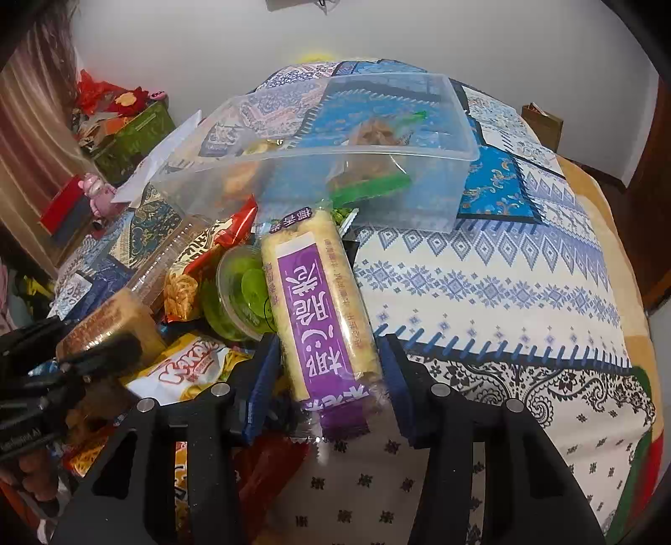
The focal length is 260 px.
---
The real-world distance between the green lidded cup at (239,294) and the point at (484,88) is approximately 1442 millimeters.
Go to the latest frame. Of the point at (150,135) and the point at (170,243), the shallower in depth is the point at (170,243).
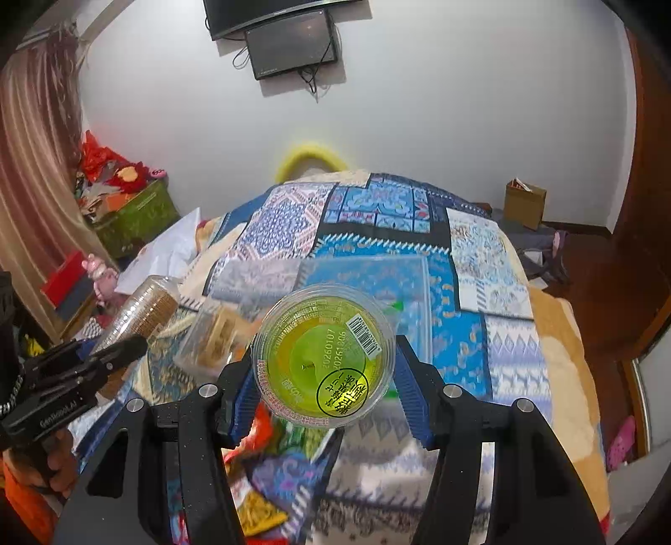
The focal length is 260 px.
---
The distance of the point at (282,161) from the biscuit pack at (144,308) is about 1298 millimeters.
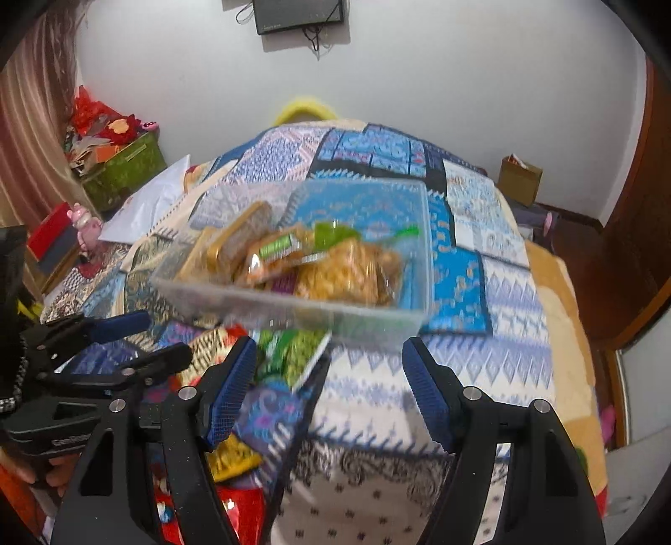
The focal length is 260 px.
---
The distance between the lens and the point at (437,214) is 320 millimeters.
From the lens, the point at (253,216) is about 262 millimeters away.
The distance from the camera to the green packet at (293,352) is 198 millimeters.
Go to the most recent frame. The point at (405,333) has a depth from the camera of 188 millimeters.
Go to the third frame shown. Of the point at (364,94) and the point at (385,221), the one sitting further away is the point at (364,94).
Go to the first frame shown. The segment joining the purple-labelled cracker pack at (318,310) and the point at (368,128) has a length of 164 millimeters.
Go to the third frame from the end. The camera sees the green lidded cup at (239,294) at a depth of 129 millimeters.
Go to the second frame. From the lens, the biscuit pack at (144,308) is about 161 millimeters away.
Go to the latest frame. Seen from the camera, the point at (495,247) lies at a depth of 281 millimeters.
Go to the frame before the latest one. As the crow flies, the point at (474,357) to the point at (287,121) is 1288 millimeters.
